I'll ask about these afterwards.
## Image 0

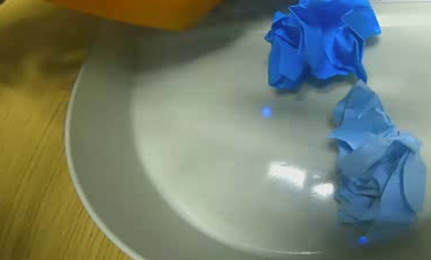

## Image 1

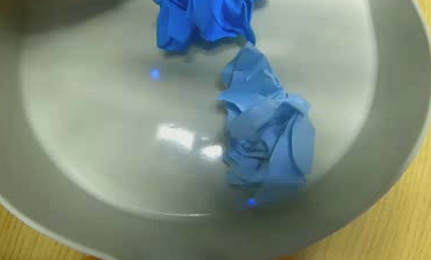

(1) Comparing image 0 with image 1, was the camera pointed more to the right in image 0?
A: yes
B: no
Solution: B: no
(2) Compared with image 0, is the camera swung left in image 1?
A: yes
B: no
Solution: B: no
